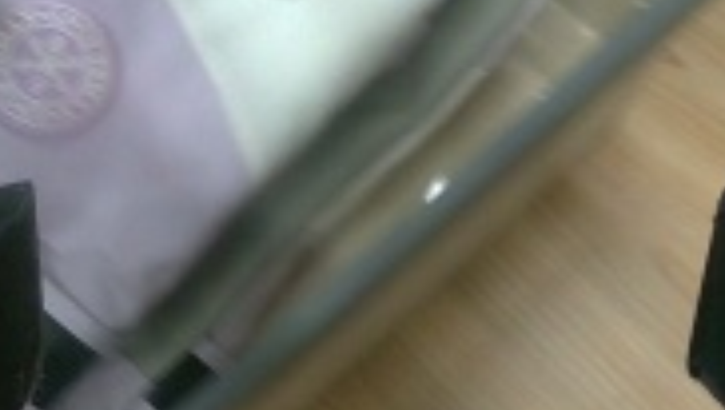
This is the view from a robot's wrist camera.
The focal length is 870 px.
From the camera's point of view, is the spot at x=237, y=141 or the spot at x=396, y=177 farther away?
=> The spot at x=396, y=177
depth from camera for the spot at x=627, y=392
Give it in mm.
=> 227 mm
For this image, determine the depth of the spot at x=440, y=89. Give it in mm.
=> 240 mm
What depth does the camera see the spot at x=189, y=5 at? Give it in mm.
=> 188 mm
